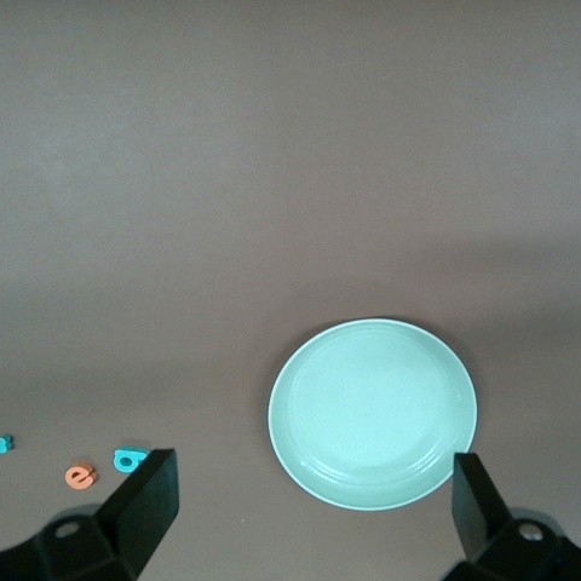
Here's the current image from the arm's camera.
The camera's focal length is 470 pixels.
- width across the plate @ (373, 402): 0.196 meters
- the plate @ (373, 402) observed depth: 0.462 meters
